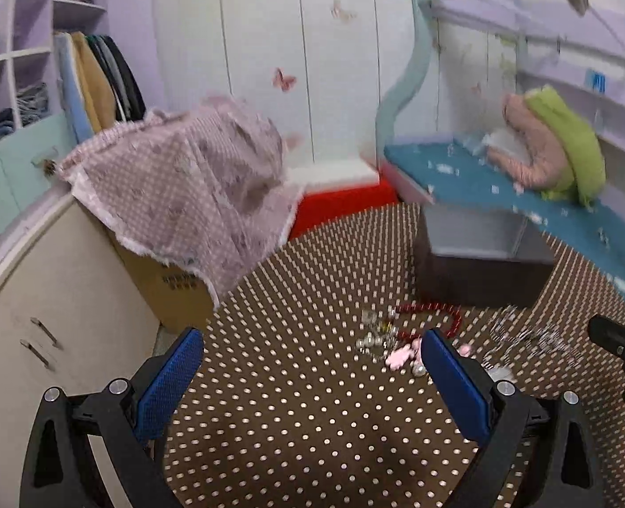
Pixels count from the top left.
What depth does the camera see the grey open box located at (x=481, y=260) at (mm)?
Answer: Approximately 204 millimeters.
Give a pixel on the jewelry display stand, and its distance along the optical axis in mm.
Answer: I don't see any jewelry display stand in this image.
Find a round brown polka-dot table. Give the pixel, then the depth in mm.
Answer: (x=294, y=433), 170 millimeters
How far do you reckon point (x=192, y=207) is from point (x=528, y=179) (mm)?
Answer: Close to 1415 millimeters.
